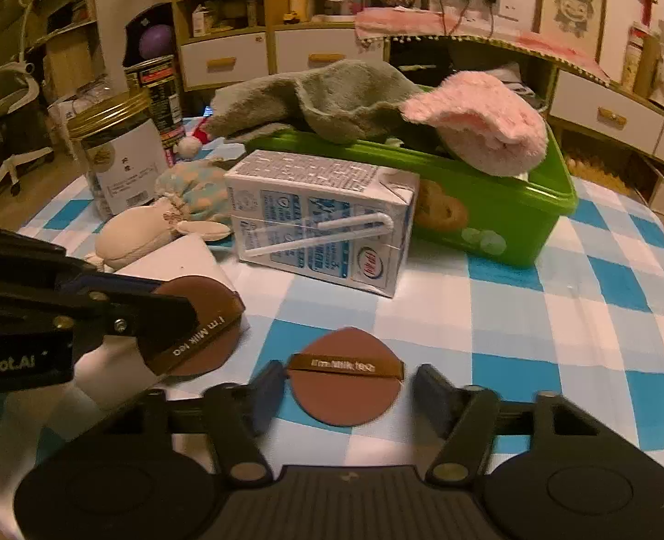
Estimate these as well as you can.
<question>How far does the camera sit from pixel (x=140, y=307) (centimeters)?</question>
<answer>Pixel (x=140, y=307) appears at a camera distance of 12.1 cm.</answer>
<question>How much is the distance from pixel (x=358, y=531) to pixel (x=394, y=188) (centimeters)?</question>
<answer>Pixel (x=358, y=531) and pixel (x=394, y=188) are 15.2 cm apart.</answer>
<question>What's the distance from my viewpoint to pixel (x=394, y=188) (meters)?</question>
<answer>The z-distance from the camera to pixel (x=394, y=188) is 0.166 m.</answer>
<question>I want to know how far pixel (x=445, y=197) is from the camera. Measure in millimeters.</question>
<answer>Along the camera's viewing axis, pixel (x=445, y=197) is 206 mm out.</answer>
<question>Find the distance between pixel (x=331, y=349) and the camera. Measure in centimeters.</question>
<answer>Pixel (x=331, y=349) lies at roughly 16.5 cm from the camera.</answer>
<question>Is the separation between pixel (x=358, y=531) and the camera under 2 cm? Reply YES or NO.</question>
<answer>NO</answer>
